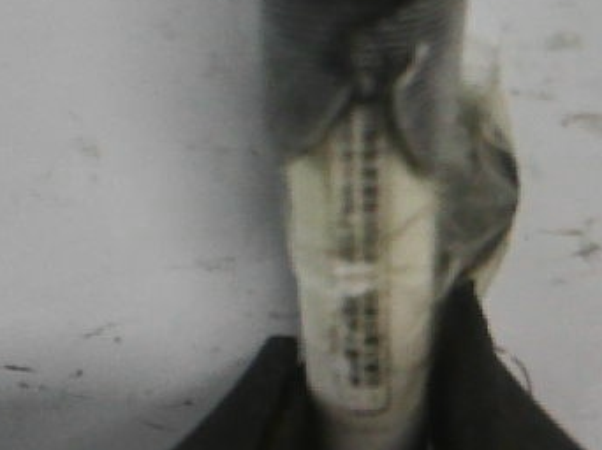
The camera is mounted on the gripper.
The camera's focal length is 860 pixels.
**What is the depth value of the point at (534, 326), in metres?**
0.124 m

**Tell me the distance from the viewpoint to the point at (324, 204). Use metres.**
0.090 m

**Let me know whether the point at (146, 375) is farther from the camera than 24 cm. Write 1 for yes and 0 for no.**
0

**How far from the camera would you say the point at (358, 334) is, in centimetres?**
9.9 cm

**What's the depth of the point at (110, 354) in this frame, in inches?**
5.3 in

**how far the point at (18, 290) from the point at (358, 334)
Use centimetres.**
5.8 cm

